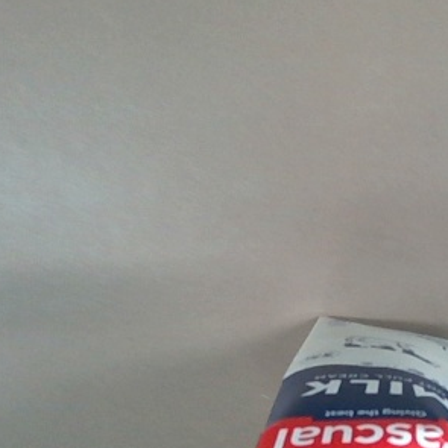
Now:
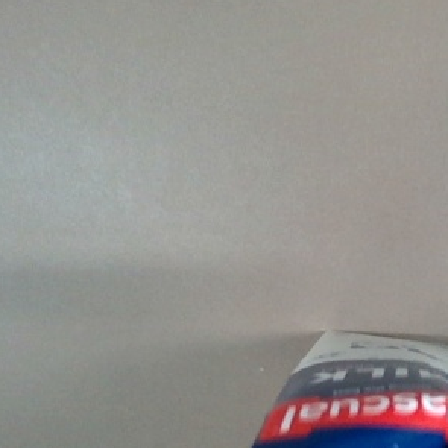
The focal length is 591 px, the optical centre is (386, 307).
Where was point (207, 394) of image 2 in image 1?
[208, 425]
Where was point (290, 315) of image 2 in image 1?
[288, 341]
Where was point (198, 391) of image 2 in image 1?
[199, 423]
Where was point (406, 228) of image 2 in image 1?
[398, 248]
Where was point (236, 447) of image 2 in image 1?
out of view
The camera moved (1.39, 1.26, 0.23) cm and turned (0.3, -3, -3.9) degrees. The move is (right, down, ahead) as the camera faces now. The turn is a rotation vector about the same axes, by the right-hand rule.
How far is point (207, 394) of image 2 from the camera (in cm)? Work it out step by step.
Match in image 1: (208, 425)
Lens distortion: small
With the camera's turn undone = (208, 425) rotated by (-0.3, 3, 3.9) degrees = (234, 415)
Disparity in x = 234 - 207 = 27 px
Pixels from centre = 234 - 386 = -152 px
Depth = (focal length * move right - pixels from centre * move ahead) / disparity = (591 * 1.39 - (-152) * 0.23) / 27 = (821.49 - (-34.96)) / 27 = 856.45 / 27 = 31.7 cm
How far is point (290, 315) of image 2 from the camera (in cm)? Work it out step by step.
Match in image 1: (288, 341)
Lens distortion: small
With the camera's turn undone = (288, 341) rotated by (-0.3, 3, 3.9) degrees = (317, 338)
Disparity in x = 317 - 290 = 27 px
Pixels from centre = 317 - 386 = -69 px
Depth = (focal length * move right - pixels from centre * move ahead) / disparity = (591 * 1.39 - (-69) * 0.23) / 27 = (821.49 - (-15.87)) / 27 = 837.36 / 27 = 31.0 cm
